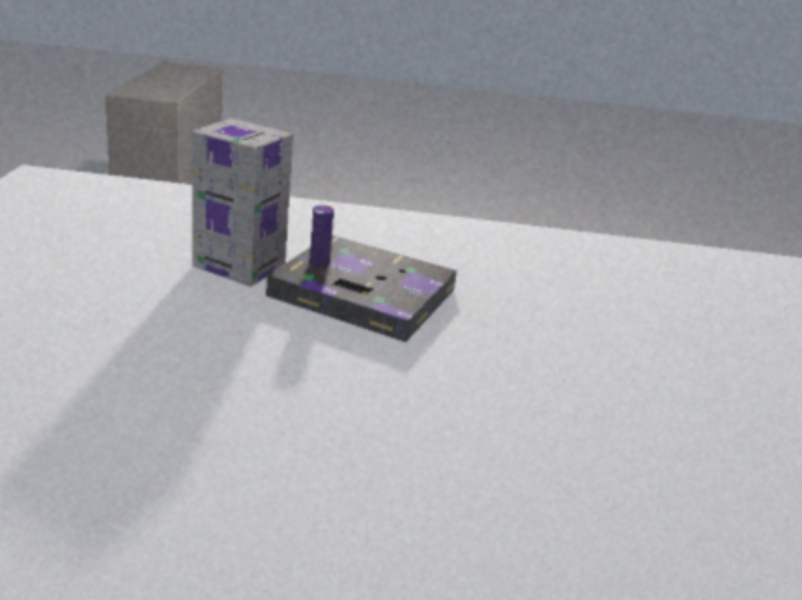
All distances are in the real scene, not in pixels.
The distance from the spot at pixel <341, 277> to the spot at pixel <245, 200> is 3 in.
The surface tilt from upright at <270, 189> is 0°.
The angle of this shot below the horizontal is 28°.
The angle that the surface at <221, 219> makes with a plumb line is 0°.
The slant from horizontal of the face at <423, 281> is 0°.
